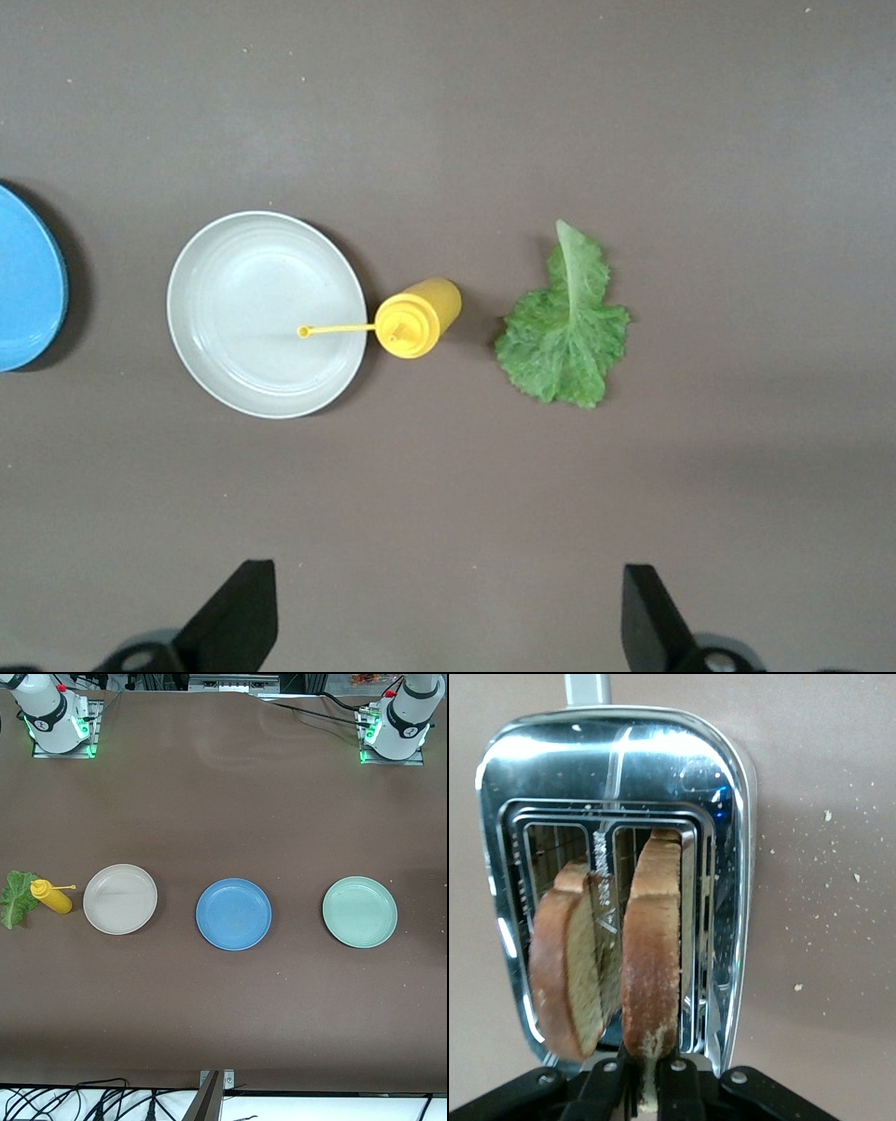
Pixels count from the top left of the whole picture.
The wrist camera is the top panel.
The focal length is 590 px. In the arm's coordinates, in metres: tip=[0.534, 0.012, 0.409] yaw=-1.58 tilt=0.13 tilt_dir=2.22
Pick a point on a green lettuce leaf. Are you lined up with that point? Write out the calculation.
Green lettuce leaf: at (567, 329)
Going straight down, the gripper lands at: (524, 342)
Offset right in the picture ≈ 0.041 m
Offset up in the picture ≈ 0.013 m
Picture right, in the arm's axes = (cos(yaw), sin(yaw)) = (cos(-1.58), sin(-1.58)) = (-0.009, -1.000)
Picture up, in the arm's axes = (-sin(yaw), cos(yaw)) = (1.000, -0.009)
Move = offset right × picture right + offset up × picture up = 0.041 × (-0.009, -1.000) + 0.013 × (1.000, -0.009) = (0.013, -0.041) m
Goal = tip + move = (0.534, 0.012) + (0.013, -0.041) = (0.547, -0.029) m
Length of the move = √(0.013² + (-0.041)²) = 0.043 m
Lined up (within 0.02 m)? 0.043 ≥ 0.02, so no
